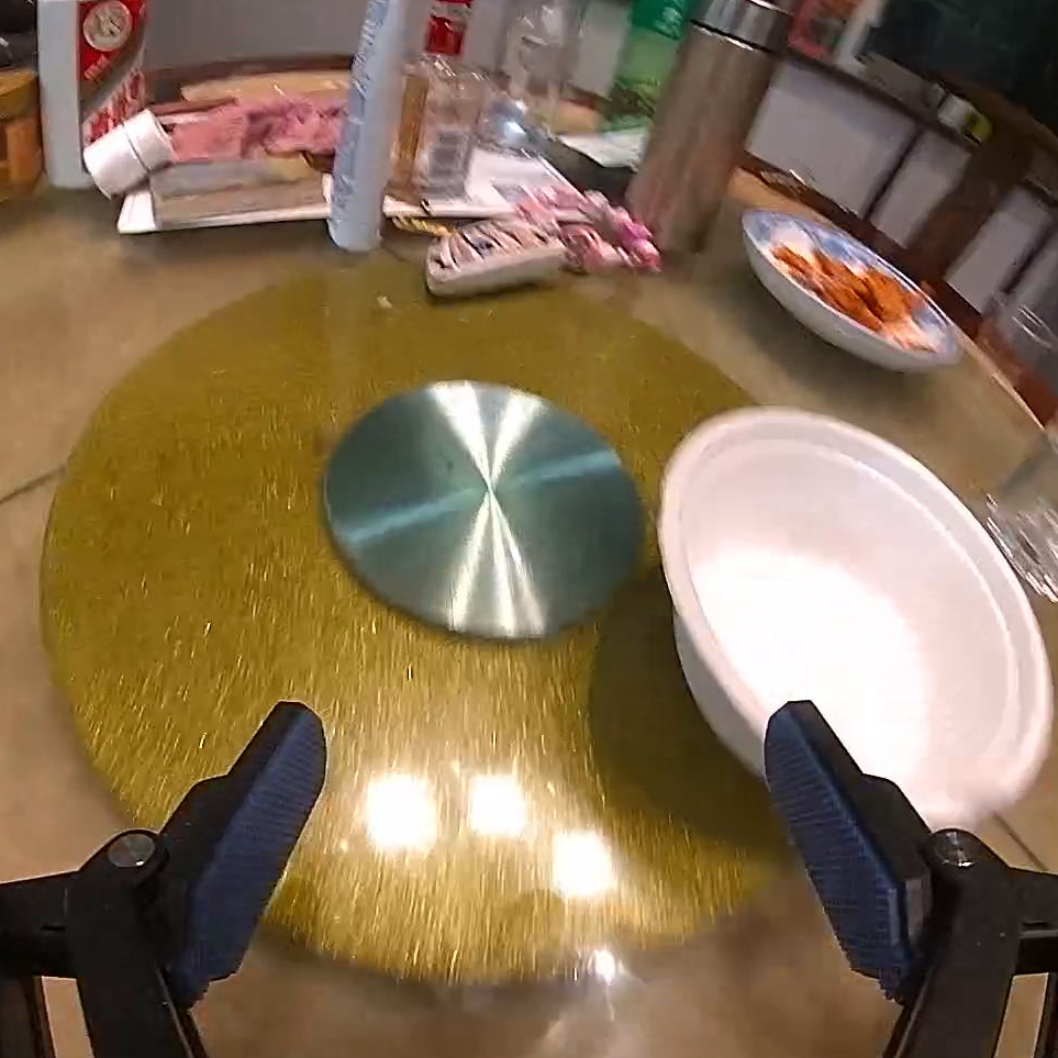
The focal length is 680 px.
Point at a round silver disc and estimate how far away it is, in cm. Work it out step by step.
Location: (485, 507)
Edges: (332, 451), (634, 569)
Size in the image = √((634 - 332)² + (569 - 451)²) = 324 px
True size ≈ 12.0 cm
Distance = focal length × true size / size in the image = 680 × 12.0 / 324 = 25.2 cm
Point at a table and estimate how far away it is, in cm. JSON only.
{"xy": [247, 275], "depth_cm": 32.6}
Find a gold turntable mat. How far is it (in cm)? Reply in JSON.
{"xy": [226, 578], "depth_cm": 20.4}
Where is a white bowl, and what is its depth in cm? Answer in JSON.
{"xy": [853, 600], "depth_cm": 24.3}
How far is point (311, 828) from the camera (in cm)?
16.5
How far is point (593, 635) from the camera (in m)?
0.228
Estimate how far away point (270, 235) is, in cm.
34.7
